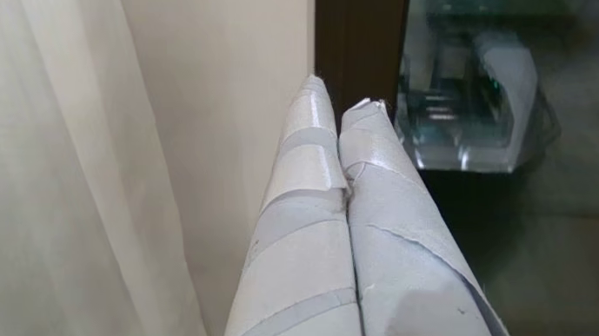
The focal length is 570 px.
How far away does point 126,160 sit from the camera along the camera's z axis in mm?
521

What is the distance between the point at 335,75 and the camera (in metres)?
0.689

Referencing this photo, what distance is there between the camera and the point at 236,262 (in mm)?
798

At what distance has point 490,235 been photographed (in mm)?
980

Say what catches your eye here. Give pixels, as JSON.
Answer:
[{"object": "cream wall strip", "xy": [216, 19]}]
